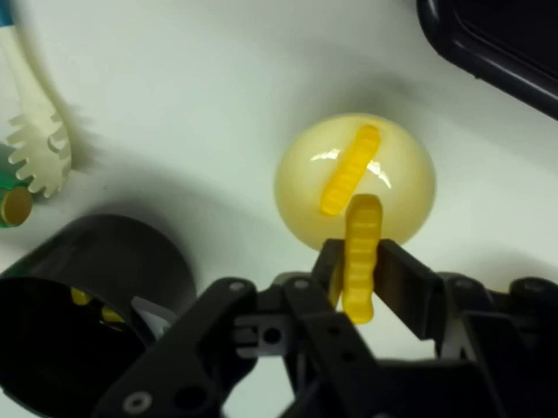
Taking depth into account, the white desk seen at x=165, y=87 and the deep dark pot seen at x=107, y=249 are 4 inches apart.
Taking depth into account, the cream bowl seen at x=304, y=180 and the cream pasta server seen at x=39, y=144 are 6 inches apart.
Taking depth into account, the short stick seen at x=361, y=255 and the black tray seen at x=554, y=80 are 5 inches apart.
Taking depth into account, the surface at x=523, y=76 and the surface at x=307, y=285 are 6 inches apart.
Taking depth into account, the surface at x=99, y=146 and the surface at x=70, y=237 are 2 inches apart.
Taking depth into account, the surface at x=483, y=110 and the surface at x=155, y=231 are 8 inches apart.
